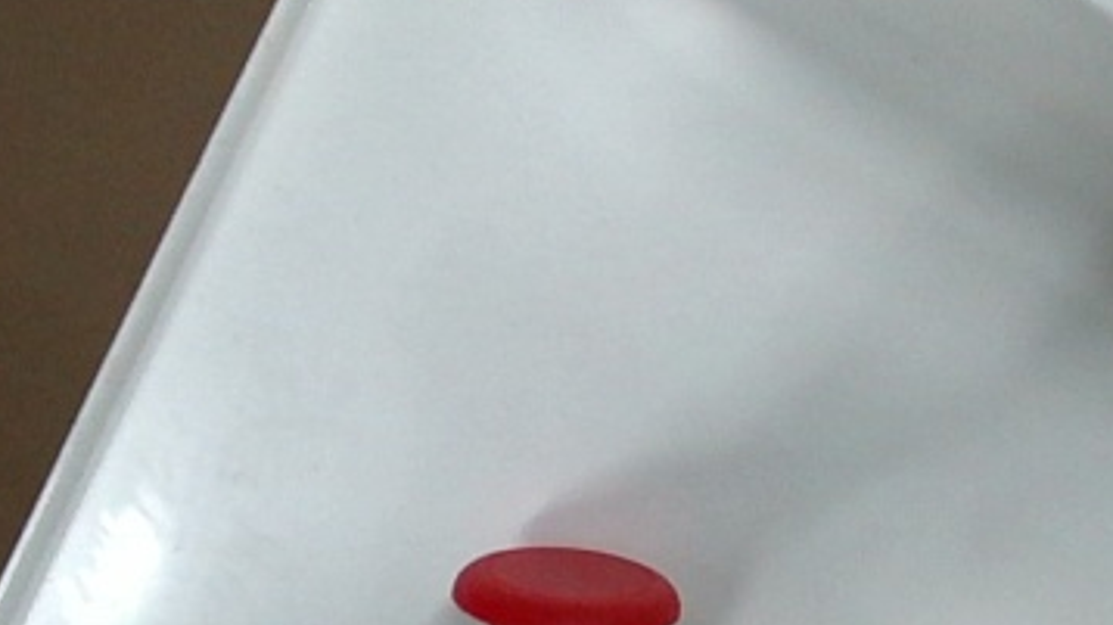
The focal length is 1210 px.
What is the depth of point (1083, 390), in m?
0.228
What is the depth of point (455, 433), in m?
0.225
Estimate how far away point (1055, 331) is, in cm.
22.7
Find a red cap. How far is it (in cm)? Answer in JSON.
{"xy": [564, 607], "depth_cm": 20.0}
